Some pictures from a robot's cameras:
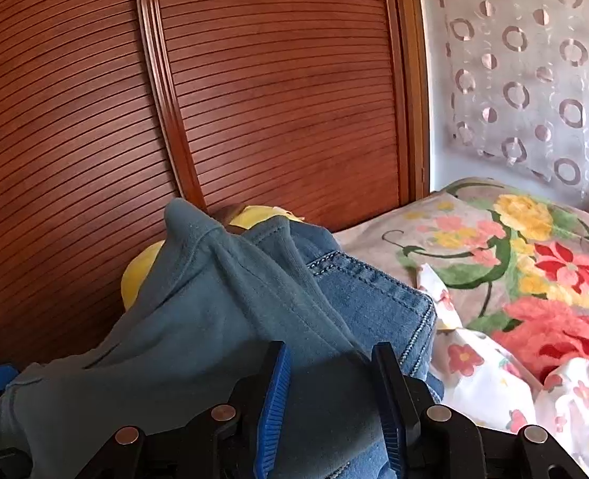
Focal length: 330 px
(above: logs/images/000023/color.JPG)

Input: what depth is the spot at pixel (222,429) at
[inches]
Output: 2.8 inches.
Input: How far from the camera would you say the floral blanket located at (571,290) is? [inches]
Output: 22.9 inches.
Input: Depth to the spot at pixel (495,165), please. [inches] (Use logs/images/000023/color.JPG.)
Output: 65.1 inches.
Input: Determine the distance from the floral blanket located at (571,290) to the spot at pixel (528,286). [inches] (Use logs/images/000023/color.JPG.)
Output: 4.8 inches.
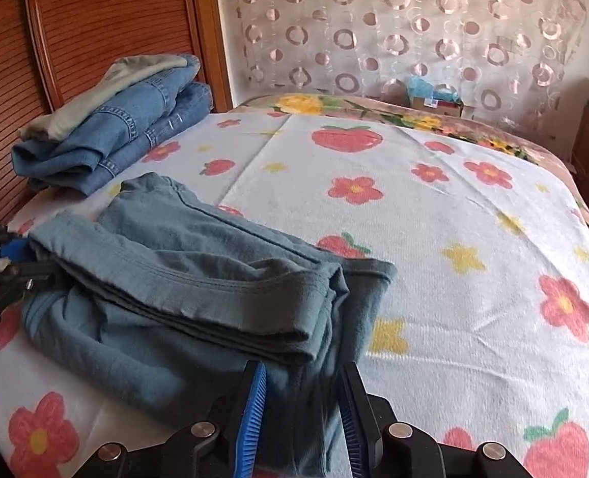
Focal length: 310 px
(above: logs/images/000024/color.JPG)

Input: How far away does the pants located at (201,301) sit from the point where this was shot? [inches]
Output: 6.0 inches.
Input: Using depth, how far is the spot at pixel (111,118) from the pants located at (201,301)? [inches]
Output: 11.5 inches.
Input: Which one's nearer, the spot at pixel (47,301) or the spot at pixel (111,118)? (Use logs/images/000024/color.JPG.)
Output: The spot at pixel (47,301).
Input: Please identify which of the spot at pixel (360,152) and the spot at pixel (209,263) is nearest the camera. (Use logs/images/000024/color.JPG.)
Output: The spot at pixel (209,263).
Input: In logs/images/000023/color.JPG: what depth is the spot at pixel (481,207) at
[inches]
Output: 35.4 inches.
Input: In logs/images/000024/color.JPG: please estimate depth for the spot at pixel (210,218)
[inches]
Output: 8.7 inches.
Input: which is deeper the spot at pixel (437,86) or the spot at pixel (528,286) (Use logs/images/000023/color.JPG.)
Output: The spot at pixel (437,86).
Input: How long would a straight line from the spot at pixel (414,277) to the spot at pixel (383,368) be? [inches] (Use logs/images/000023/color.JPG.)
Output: 24.7 inches.
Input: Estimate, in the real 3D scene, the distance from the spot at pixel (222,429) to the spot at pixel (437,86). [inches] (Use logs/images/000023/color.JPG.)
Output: 84.0 inches.
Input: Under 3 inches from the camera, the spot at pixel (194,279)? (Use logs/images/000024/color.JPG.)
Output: No.
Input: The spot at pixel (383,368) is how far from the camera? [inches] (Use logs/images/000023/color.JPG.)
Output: 3.8 inches.
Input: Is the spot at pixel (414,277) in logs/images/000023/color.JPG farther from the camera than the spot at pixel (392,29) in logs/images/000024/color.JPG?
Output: No.
